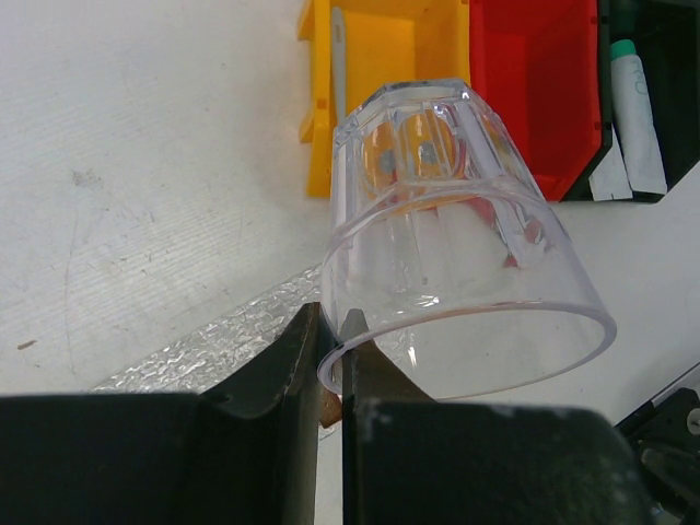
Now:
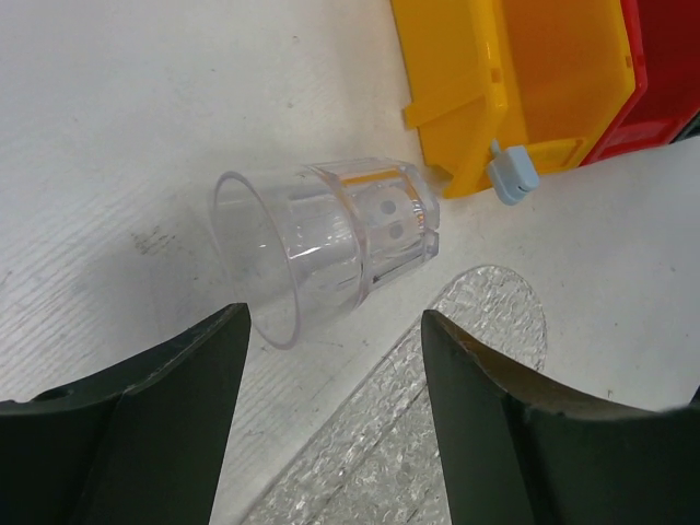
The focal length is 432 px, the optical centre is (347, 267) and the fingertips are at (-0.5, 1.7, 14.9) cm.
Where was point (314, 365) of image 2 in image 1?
[180, 294]
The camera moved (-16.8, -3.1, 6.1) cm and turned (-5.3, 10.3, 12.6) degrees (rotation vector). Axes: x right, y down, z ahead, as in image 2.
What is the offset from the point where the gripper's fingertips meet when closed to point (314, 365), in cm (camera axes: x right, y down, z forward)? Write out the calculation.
Match in image 1: (180, 294)
Lens distortion: small
Corrected for the turn = (180, 294) rotated by (5.3, -10.3, -12.6) degrees = (92, 303)
Shift in x = 92 - 314 = -222 px
Pixels from centre = 92 - 347 = -255 px
Depth = (focal length * move right - pixels from centre * move ahead) / shift = (432 * (-16.8) - (-255) * 6.1) / (-222) = (-7257.6 - (-1555.5)) / (-222) = -5702.1 / (-222) = 25.7 cm
Right of the camera = (x - centre x) * depth / focal length = (314 - 347) * 25.7 / 432 = -2.0 cm
Down from the camera = (y - centre y) * depth / focal length = (365 - 267) * 25.7 / 432 = 5.8 cm
From the fingertips = (right, down, depth) - fingertips = (-2.0, 5.8, 25.7) - (-0.5, 1.7, 14.9) = (-1.5, 4.1, 10.8) cm
Between the fingers? no
